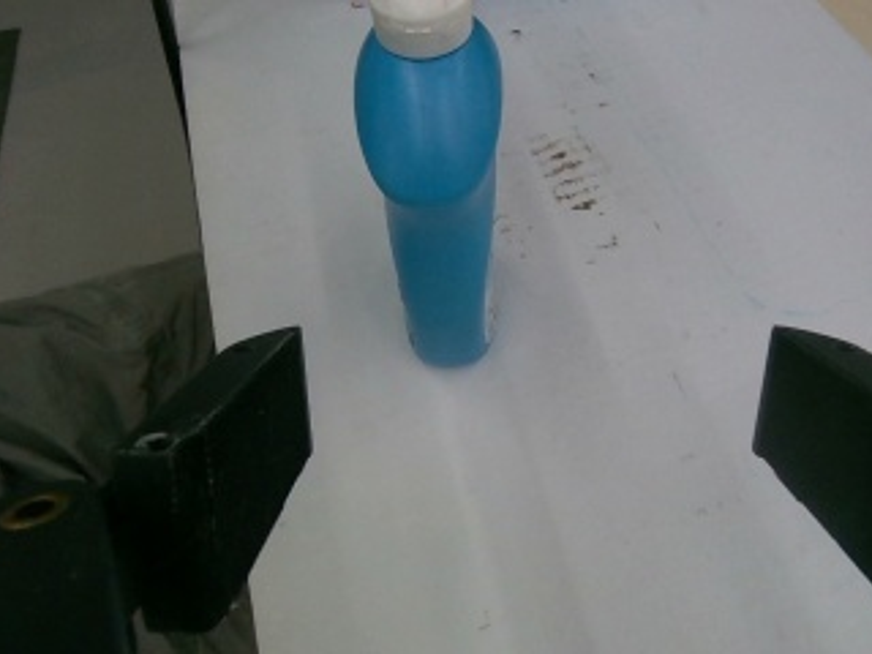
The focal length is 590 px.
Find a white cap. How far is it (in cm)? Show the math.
Position in the image: (426, 34)
Edge pixels: (377, 29), (470, 29)
Size in pixels = 470 - 377 = 93 px
Actual size ≈ 3.0 cm
Distance = focal length × actual size / size in pixels = 590 × 3.0 / 93 = 19.0 cm
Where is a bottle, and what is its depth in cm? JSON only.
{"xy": [429, 94], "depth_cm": 19.1}
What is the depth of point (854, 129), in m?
0.406
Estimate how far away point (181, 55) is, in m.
0.461
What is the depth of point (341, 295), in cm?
35.1
